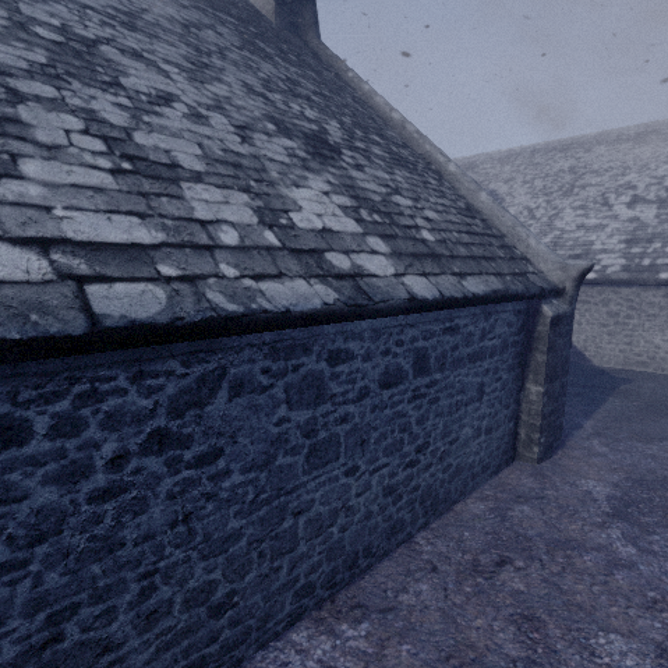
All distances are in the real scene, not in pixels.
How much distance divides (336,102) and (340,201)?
12.8 feet

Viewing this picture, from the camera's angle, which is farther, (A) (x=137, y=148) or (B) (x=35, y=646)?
(A) (x=137, y=148)

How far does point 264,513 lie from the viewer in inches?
139

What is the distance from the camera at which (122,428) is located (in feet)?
8.62

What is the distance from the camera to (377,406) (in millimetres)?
4507

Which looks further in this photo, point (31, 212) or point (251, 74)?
point (251, 74)

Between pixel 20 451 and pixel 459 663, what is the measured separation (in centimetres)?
363

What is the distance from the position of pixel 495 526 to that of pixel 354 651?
268 cm

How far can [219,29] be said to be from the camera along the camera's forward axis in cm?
730

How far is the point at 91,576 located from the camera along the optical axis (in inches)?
101

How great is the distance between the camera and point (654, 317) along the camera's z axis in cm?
1417

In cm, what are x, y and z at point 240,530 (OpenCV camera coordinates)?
(-73, 153, 336)

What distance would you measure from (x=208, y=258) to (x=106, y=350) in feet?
3.59

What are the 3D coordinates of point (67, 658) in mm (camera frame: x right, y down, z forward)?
(-1576, 1923, 2498)

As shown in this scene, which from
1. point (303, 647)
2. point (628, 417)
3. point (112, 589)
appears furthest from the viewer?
point (628, 417)

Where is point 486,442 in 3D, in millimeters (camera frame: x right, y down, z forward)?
(2238, 1618, 6589)

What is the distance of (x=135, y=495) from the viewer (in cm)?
272

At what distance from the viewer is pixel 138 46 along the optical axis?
5130 mm

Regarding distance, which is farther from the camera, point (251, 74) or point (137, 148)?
point (251, 74)

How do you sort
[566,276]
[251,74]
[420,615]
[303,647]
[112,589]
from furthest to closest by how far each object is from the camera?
[566,276], [251,74], [420,615], [303,647], [112,589]

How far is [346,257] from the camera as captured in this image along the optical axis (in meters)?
4.36

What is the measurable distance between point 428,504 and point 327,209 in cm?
374

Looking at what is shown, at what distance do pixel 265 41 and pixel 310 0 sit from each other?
3109 millimetres
